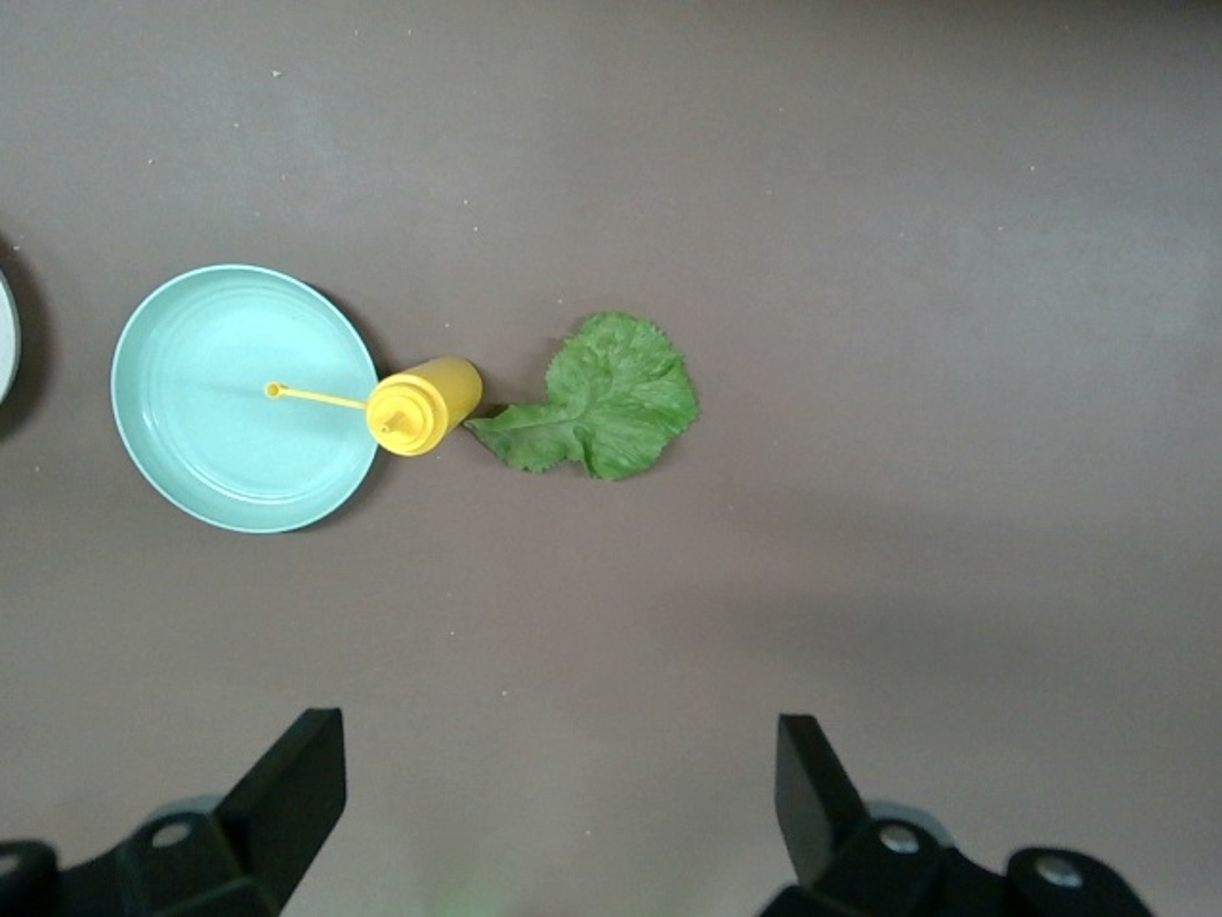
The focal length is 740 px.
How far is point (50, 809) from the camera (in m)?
0.638
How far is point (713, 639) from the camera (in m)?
0.602
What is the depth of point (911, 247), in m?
0.537
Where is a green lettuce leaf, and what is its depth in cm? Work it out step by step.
Position in the image: (621, 400)
Opposite edges: (528, 470), (671, 348)
Size in the image = sqrt((671 - 528)^2 + (470 - 348)^2) = 188 px
True size: about 14.1 cm
Distance = focal length * true size / size in the image = 740 * 14.1 / 188 = 55.5 cm
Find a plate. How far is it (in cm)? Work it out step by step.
Position in the image: (243, 459)
Opposite edges: (244, 266), (244, 532)
Size in the image = 532 - 266 = 266 px
True size: about 19.9 cm
Distance = focal length * true size / size in the image = 740 * 19.9 / 266 = 55.4 cm
